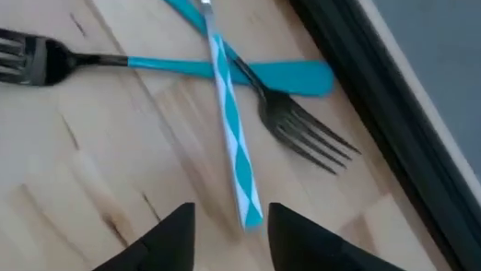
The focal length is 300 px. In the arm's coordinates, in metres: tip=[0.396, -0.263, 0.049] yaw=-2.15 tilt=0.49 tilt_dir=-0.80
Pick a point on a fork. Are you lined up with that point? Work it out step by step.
Fork: pixel (38, 62)
Spot straight below the gripper: (215, 210)
Offset right in the picture ≈ -0.090 m
Offset up in the picture ≈ 0.072 m
Picture right, in the arm's axes = (cos(yaw), sin(yaw)) = (cos(-2.15), sin(-2.15)) = (-0.547, -0.837)
Picture up, in the arm's axes = (-sin(yaw), cos(yaw)) = (0.837, -0.547)
Move = offset right × picture right + offset up × picture up = -0.090 × (-0.547, -0.837) + 0.072 × (0.837, -0.547) = (0.109, 0.036) m
Goal = tip + move = (0.396, -0.263) + (0.109, 0.036) = (0.505, -0.227) m
Distance to move = √(0.109² + 0.036²) = 0.115 m
Lined up (within 0.02 m)? 0.115 ≥ 0.02, so no
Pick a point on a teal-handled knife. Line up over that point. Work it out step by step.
Teal-handled knife: pixel (242, 173)
Spot straight below the gripper: (215, 210)
Offset right in the picture ≈ 0.012 m
Offset up in the picture ≈ 0.018 m
Picture right, in the arm's axes = (cos(yaw), sin(yaw)) = (cos(-2.15), sin(-2.15)) = (-0.547, -0.837)
Picture up, in the arm's axes = (-sin(yaw), cos(yaw)) = (0.837, -0.547)
Move = offset right × picture right + offset up × picture up = 0.012 × (-0.547, -0.837) + 0.018 × (0.837, -0.547) = (0.009, -0.020) m
Goal = tip + move = (0.396, -0.263) + (0.009, -0.020) = (0.405, -0.283) m
Distance to move = √(0.009² + (-0.020)²) = 0.022 m
Lined up before the move (within 0.02 m)? 0.022 ≥ 0.02, so no
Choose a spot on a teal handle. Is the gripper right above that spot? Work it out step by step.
Teal handle: pixel (296, 76)
Spot straight below the gripper: (215, 210)
Offset right in the picture ≈ 0.044 m
Offset up in the picture ≈ 0.072 m
Picture right, in the arm's axes = (cos(yaw), sin(yaw)) = (cos(-2.15), sin(-2.15)) = (-0.547, -0.837)
Picture up, in the arm's axes = (-sin(yaw), cos(yaw)) = (0.837, -0.547)
Move = offset right × picture right + offset up × picture up = 0.044 × (-0.547, -0.837) + 0.072 × (0.837, -0.547) = (0.036, -0.076) m
Goal = tip + move = (0.396, -0.263) + (0.036, -0.076) = (0.432, -0.339) m
Distance to move = √(0.036² + (-0.076)²) = 0.084 m
Lined up (within 0.02 m)? 0.084 ≥ 0.02, so no
